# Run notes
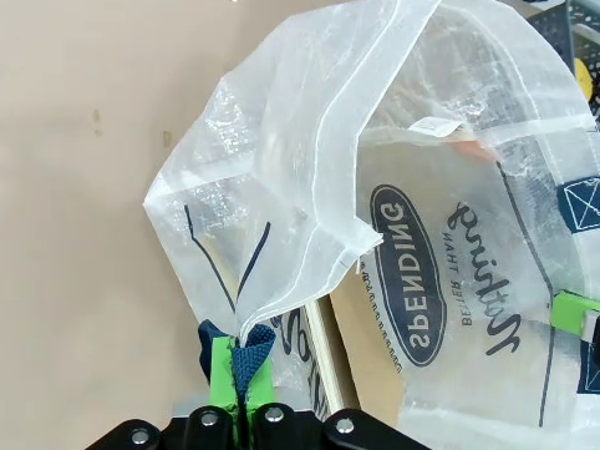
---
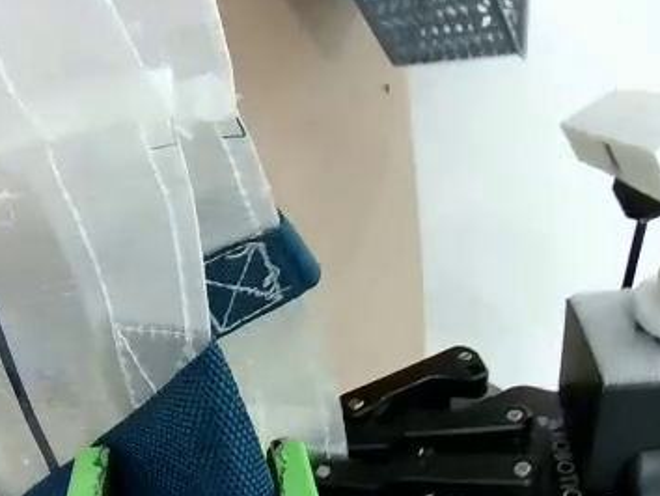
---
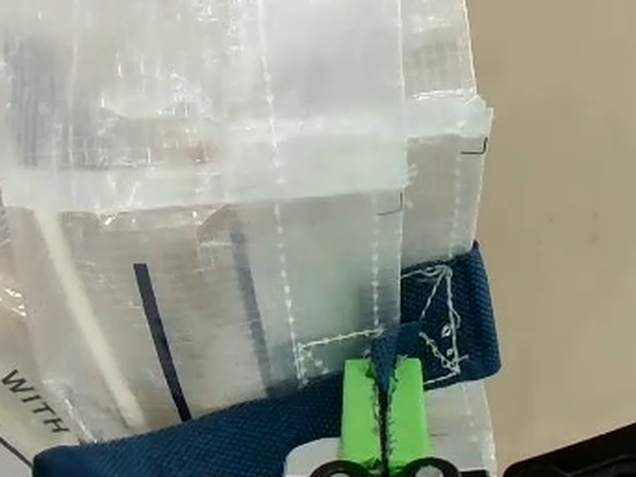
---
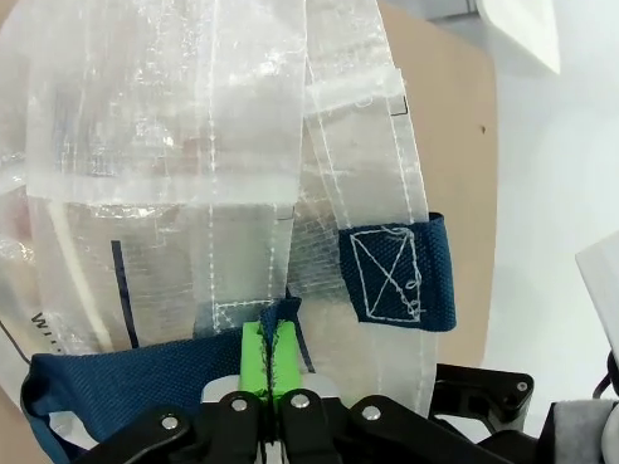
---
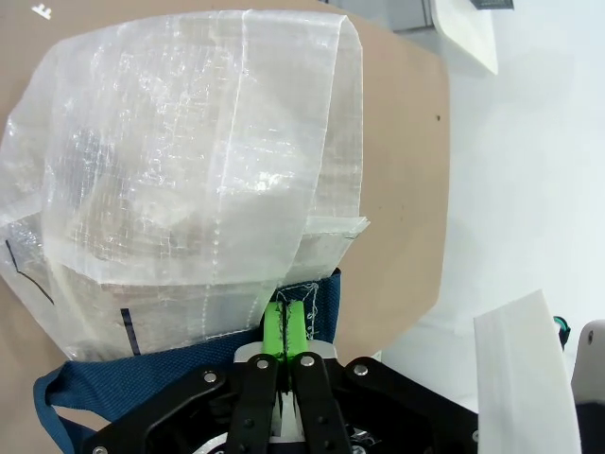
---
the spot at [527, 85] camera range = 38.4 in.
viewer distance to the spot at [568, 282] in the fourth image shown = 46.2 in.
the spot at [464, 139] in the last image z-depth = 46.7 in.
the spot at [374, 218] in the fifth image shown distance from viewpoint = 21.3 in.
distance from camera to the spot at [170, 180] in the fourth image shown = 6.1 in.
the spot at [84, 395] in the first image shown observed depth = 13.0 in.
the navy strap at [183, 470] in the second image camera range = 5.2 in.
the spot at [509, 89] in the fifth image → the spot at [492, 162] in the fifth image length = 11.5 in.
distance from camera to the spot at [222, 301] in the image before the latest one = 6.3 in.
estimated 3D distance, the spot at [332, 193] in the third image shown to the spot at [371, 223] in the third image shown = 0.4 in.
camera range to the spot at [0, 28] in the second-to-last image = 9.3 in.
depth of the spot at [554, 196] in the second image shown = 42.6 in.
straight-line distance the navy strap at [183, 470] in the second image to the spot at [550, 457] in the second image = 3.8 in.
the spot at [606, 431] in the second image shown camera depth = 5.6 in.
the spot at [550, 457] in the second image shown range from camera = 6.5 in.
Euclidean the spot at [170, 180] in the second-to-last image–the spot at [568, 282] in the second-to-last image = 51.4 in.
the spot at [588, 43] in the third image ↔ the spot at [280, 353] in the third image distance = 21.4 in.
